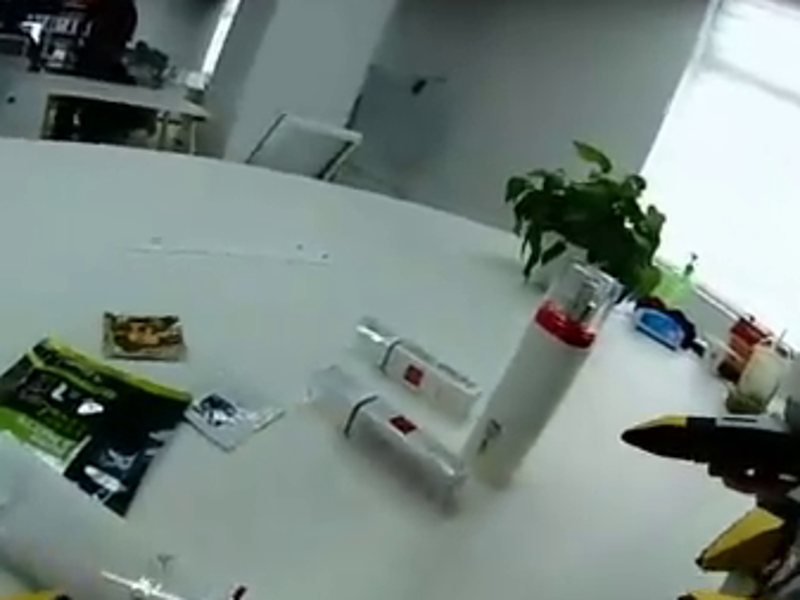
Between the white bottle at [551, 354] and the potted plant, the one closer to the camera is the white bottle.
The potted plant at [594, 219] and the white bottle at [551, 354] are 29 in apart.
